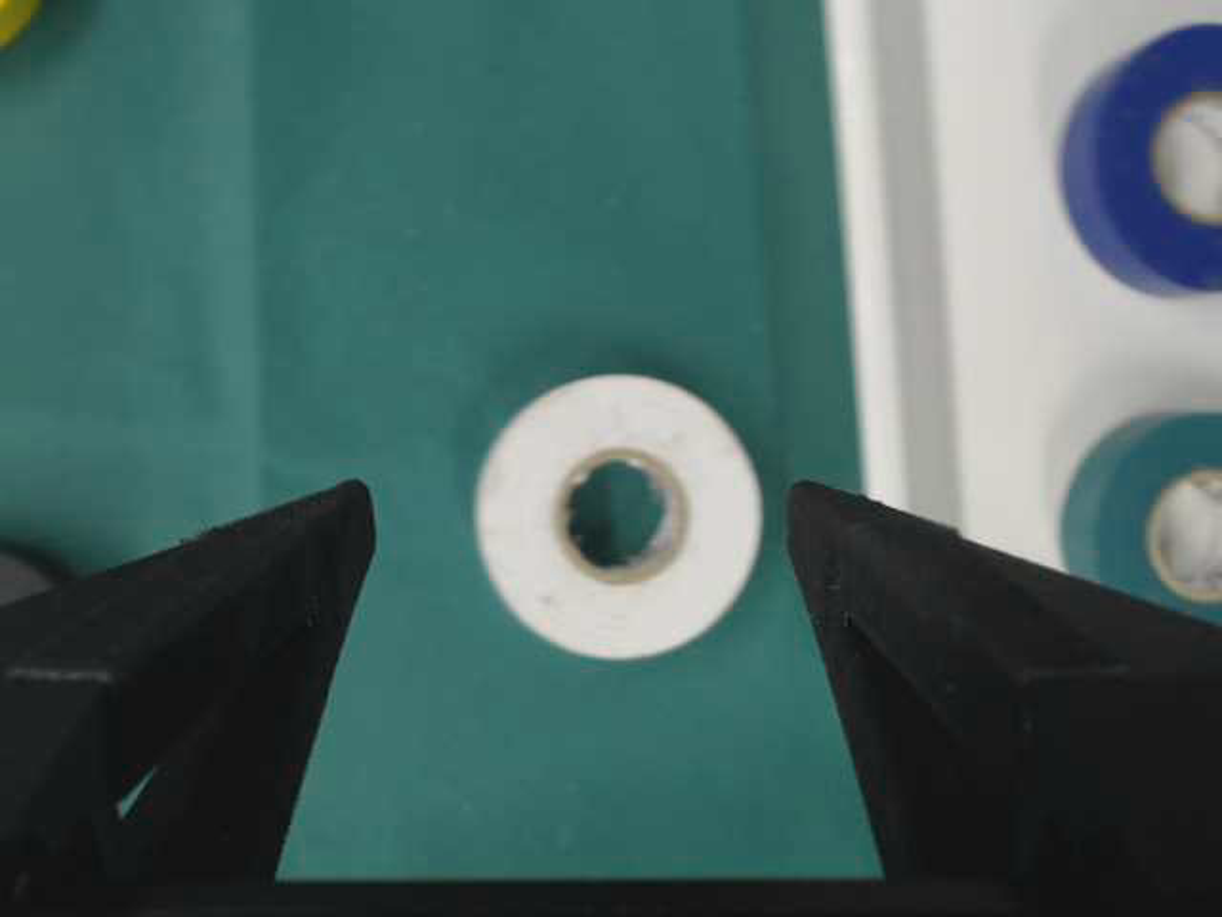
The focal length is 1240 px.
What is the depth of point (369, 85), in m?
0.326
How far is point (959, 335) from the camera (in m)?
0.351
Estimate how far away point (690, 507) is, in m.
0.328
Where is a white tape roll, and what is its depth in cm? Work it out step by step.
Pixel: (617, 514)
Edge pixels: (517, 415), (717, 615)
Apparent span = sqrt((717 - 517)^2 + (615 - 415)^2) = 283 px
Actual span ≈ 7.5 cm
Distance = focal length * actual span / apparent span = 1240 * 7.5 / 283 = 32.9 cm
